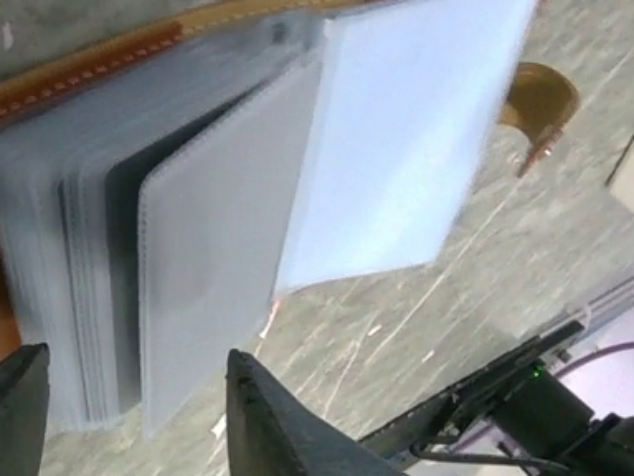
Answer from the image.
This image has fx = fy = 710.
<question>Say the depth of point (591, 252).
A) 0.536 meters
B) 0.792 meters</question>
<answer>A</answer>
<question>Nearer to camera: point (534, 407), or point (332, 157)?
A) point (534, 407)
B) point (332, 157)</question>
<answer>B</answer>
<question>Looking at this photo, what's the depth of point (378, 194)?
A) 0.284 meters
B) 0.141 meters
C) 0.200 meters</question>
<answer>C</answer>
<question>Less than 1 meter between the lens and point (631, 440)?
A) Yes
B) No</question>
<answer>A</answer>
